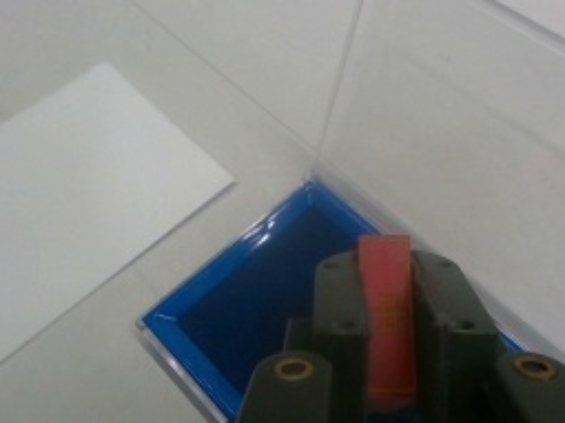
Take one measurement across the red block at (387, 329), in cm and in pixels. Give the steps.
True span ~ 3.8 cm
Opposite edges: (383, 235), (391, 409)
Span in pixels = sqrt((391 - 383)**2 + (409 - 235)**2) = 174 px
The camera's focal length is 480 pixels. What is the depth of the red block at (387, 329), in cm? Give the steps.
Depth = focal length * true span / span in pixels = 480 * 3.8 / 174 = 10.5 cm
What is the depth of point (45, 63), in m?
0.24
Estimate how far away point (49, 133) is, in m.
0.22
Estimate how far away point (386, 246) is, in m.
0.11
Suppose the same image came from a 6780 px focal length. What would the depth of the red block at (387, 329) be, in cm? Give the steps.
Depth = focal length * true span / span in pixels = 6780 * 3.8 / 174 = 148.1 cm
